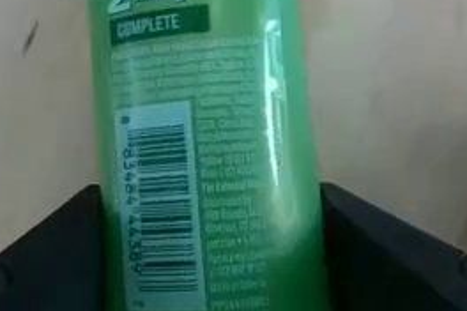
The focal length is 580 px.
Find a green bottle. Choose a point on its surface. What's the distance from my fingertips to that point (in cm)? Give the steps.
Where the fingertips would meet: pixel (221, 217), depth ~ 10.9 cm
Green bottle: pixel (207, 147), depth ~ 8.6 cm
Forward = object depth - fingertip depth = 8.6 - 10.9 = -2.3 cm
Right of the fingertips ~ -0.4 cm
Down from the fingertips ~ -1.4 cm
Distance = sqrt(forward**2 + right**2 + down**2) = sqrt((-2.3)**2 + (-0.4)**2 + (-1.4)**2) = 2.7 cm
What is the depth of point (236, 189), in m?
0.085
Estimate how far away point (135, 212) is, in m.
0.088
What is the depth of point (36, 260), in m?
0.074
